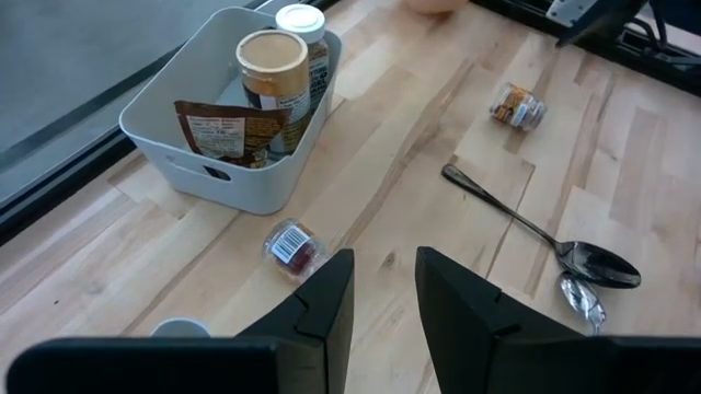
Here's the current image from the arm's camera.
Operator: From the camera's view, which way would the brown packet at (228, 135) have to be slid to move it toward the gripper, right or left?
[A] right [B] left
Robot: [A]
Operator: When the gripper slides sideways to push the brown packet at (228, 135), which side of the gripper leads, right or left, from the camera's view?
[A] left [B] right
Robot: [A]
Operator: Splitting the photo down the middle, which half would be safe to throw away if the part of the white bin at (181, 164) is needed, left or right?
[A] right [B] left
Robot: [A]
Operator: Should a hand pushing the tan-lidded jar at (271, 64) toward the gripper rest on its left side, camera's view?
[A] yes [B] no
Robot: [A]
